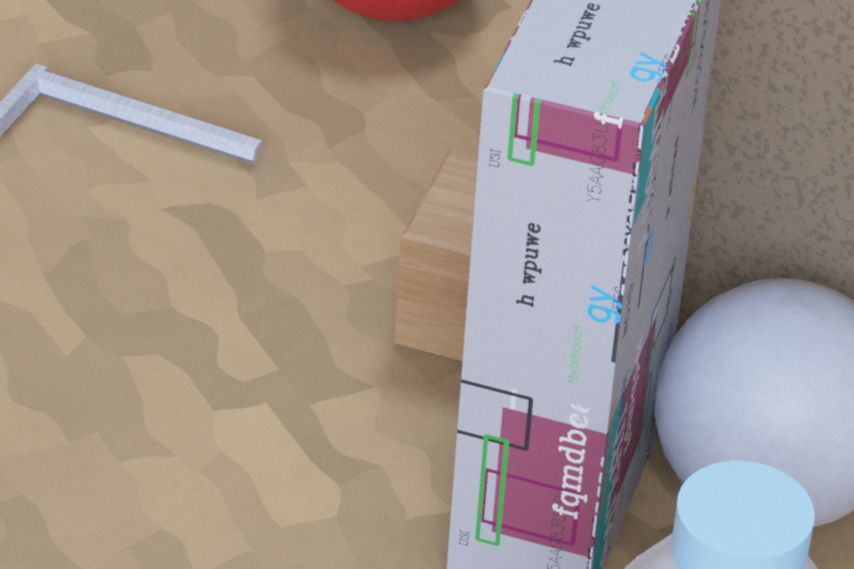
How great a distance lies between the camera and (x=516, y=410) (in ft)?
2.604

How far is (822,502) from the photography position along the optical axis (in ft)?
2.711

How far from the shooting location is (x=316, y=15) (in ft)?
3.362

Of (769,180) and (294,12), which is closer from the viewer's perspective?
(769,180)

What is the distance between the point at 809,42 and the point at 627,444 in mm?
114

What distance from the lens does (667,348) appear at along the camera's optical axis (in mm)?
860

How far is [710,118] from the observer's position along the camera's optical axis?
86.3cm

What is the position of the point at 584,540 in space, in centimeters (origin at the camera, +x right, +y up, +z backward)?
(4.0, -6.5, -81.4)

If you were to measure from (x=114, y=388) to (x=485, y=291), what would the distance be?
15.6 cm

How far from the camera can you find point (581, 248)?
0.754m

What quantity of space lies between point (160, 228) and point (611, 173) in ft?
0.778

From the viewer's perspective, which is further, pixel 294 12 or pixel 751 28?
pixel 294 12

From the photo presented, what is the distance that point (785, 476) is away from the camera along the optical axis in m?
0.709

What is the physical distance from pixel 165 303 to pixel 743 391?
0.185m

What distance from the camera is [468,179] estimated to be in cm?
90.0

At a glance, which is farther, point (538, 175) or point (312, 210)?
point (312, 210)

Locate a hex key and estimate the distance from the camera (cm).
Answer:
(125,114), 97.4 cm

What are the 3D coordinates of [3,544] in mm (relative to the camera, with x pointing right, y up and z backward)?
(-111, -68, -842)
